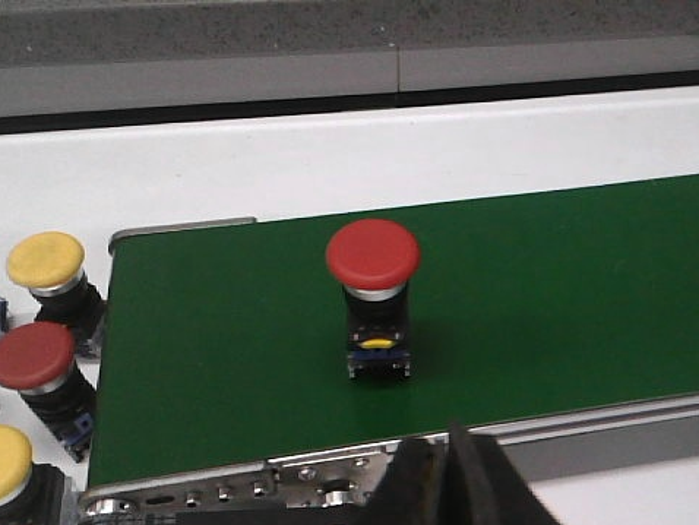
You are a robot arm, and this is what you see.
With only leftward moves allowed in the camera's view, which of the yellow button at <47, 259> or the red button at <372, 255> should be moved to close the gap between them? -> The red button
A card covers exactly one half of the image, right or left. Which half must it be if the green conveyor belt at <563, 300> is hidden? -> Right
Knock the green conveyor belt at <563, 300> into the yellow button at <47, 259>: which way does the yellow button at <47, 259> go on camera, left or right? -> Left
